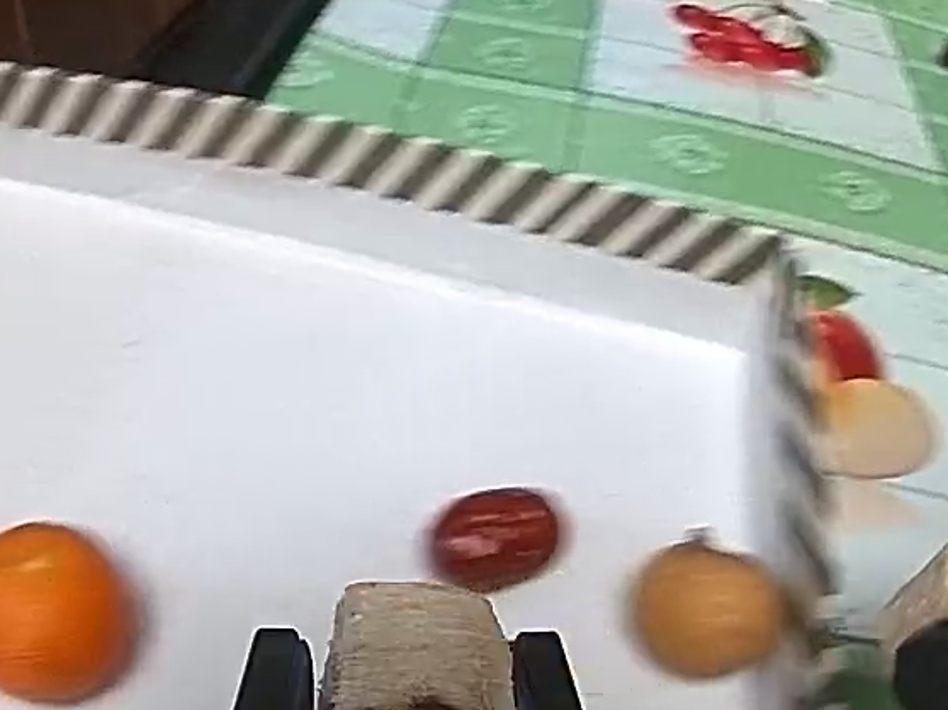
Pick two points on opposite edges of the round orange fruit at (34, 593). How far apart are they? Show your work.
True span ≈ 3.3 cm
Endpoints: (3, 530), (89, 702)
Apparent span = sqrt((89 - 3)^2 + (702 - 530)^2) = 192 px
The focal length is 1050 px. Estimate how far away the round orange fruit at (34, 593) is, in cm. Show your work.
Distance = focal length * true span / apparent span = 1050 * 3.3 / 192 = 18.0 cm
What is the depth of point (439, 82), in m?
0.350
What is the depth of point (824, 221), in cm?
30.8
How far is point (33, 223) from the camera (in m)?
0.259
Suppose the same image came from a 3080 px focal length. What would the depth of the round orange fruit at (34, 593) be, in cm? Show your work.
Distance = focal length * true span / apparent span = 3080 * 3.3 / 192 = 52.9 cm
